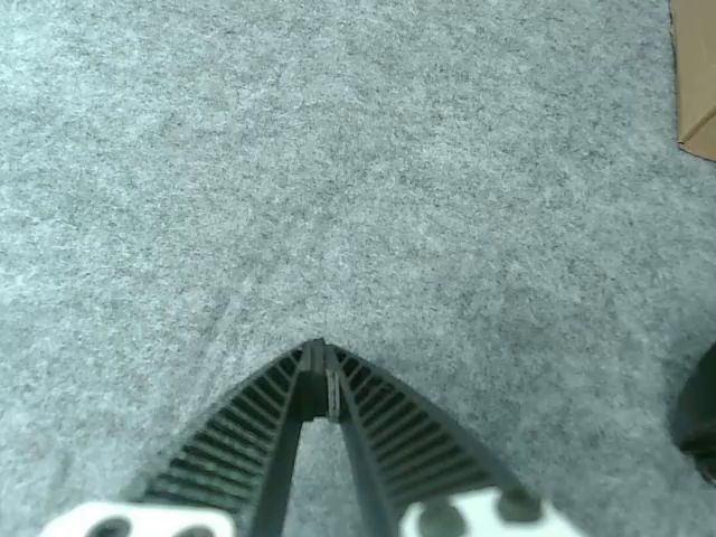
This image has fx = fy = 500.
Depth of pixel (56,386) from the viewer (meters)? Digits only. 0.159
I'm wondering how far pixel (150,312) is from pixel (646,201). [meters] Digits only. 0.204
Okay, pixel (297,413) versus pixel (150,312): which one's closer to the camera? pixel (297,413)
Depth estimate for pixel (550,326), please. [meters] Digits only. 0.186
